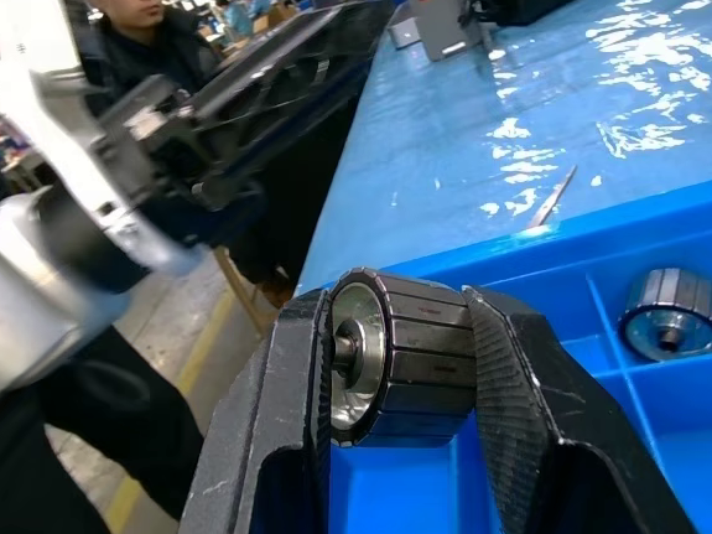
I need to know if the metal roller at <391, 361> is closer than 10 cm to the camera.
Options: No | Yes
Answer: Yes
I need to know if the surface at <208, 221> is closer than 8.3 cm to the camera.
Options: No | Yes
Answer: No
I need to know if the surface at <692, 211> is closer than 25 cm to the camera.
Options: Yes | No
Answer: Yes
I need to know if the surface at <249, 446> is closer than 4 cm to the camera.
Options: Yes | No
Answer: No
